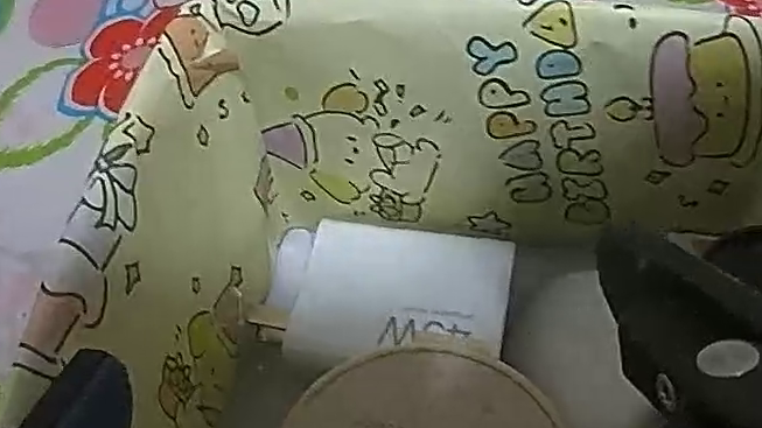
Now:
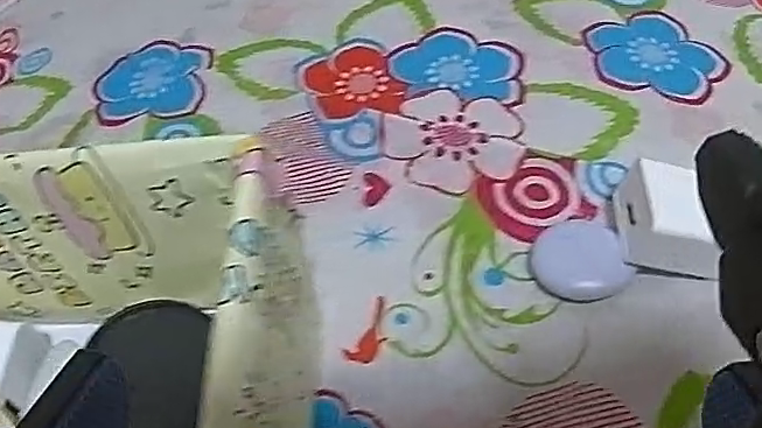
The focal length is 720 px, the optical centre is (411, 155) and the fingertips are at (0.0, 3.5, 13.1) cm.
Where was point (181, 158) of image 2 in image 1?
out of view
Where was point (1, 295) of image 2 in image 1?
[470, 201]
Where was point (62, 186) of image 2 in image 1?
[692, 61]
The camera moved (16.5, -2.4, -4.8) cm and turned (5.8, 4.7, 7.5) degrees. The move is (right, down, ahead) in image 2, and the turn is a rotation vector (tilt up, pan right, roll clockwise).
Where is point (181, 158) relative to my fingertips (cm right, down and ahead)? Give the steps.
In image 1: out of view, so can't triangulate
Depth ≈ 21.4 cm
Right of the camera ≈ -7.1 cm
Down from the camera ≈ 0.1 cm
Offset = (right, down, depth) − fingertips = (-7.1, 0.1, 21.4) − (0.0, 3.5, 13.1) = (-7.1, -3.4, 8.3) cm
Between the fingers? no
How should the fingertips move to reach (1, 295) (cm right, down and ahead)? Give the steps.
In image 1: (470, 201)
Lens distortion: too large to triangulate
Depth ≈ 24.8 cm
Right of the camera ≈ -16.2 cm
Down from the camera ≈ 5.6 cm
Offset = (right, down, depth) − fingertips = (-16.2, 5.6, 24.8) − (0.0, 3.5, 13.1) = (-16.2, 2.1, 11.7) cm
Between the fingers? no
